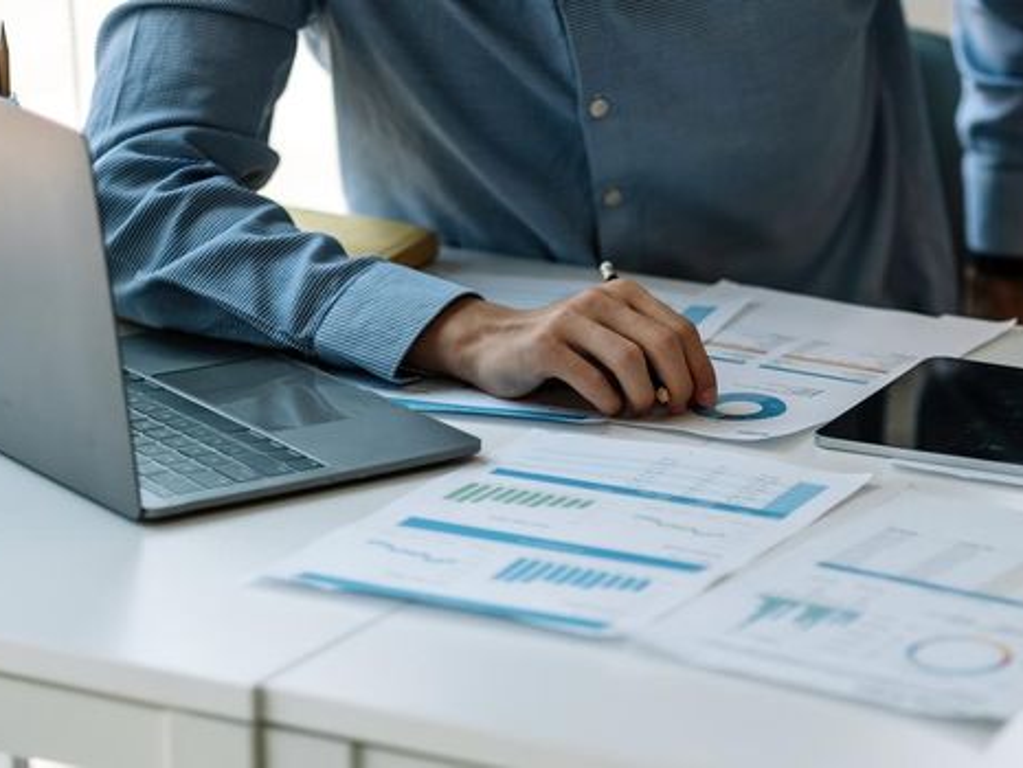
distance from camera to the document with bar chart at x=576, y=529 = 1.71 meters.
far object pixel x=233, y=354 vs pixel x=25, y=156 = Pixel x=233, y=354.
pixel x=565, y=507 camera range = 1.74 meters.
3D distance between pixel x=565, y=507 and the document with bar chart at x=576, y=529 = 0.03 meters.
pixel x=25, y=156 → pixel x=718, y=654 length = 0.42 meters.
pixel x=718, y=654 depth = 1.57 meters.
